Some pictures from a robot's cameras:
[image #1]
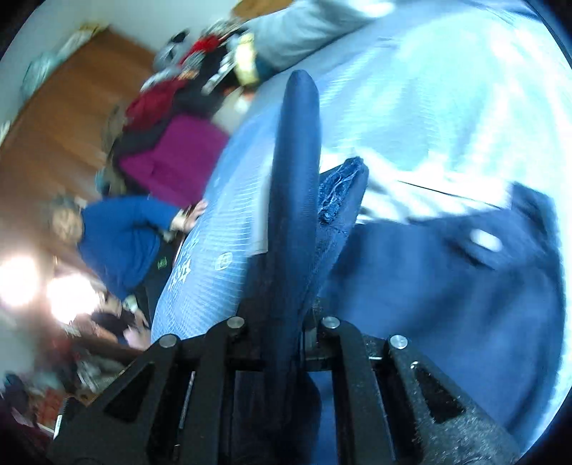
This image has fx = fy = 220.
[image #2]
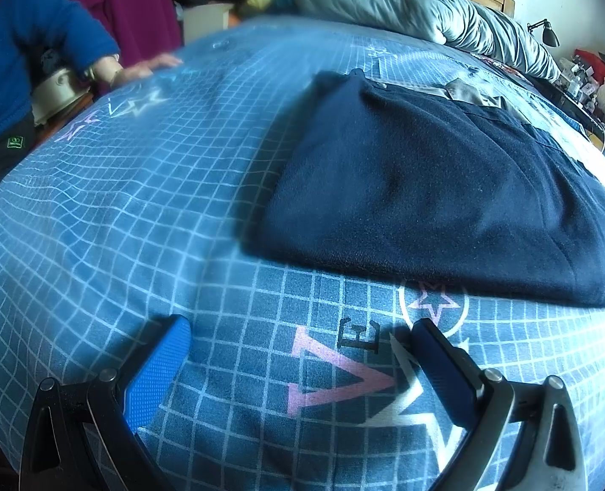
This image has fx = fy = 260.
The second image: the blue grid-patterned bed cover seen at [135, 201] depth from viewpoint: 6 inches
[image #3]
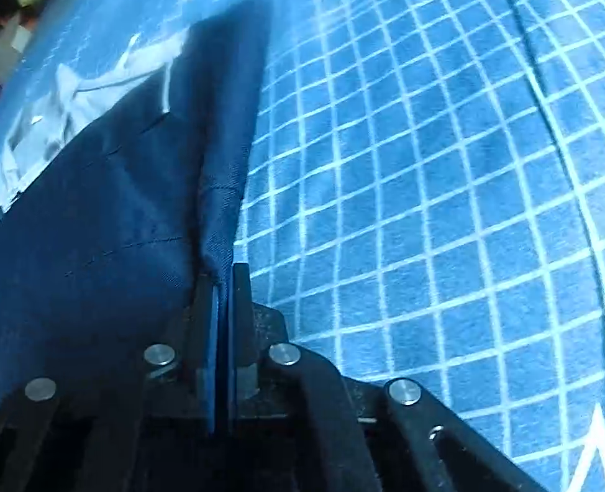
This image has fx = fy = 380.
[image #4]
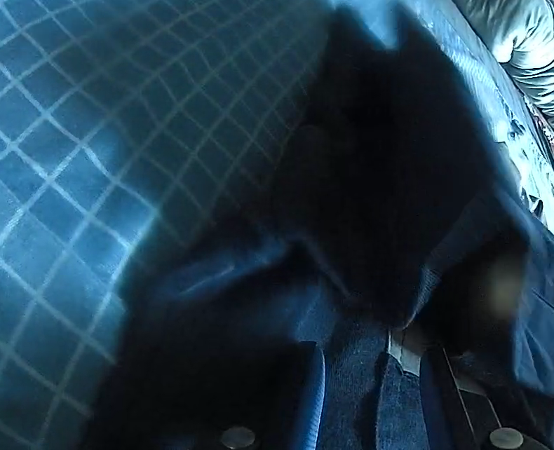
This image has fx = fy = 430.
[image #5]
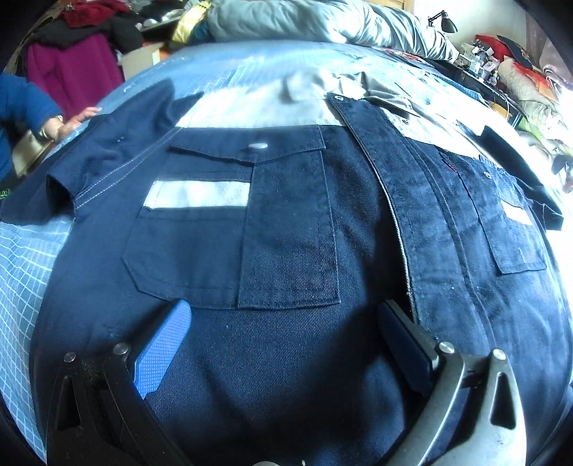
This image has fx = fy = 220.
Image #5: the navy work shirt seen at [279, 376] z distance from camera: 3 inches
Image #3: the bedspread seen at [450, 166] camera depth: 4 inches
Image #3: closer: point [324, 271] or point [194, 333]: Point [194, 333]
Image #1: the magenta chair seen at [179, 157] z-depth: 41 inches
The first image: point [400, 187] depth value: 8 inches
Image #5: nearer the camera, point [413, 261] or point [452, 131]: Point [413, 261]
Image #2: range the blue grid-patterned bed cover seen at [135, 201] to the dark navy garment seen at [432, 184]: 8 inches
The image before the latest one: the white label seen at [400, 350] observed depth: 6 inches
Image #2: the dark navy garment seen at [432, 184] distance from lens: 6 inches
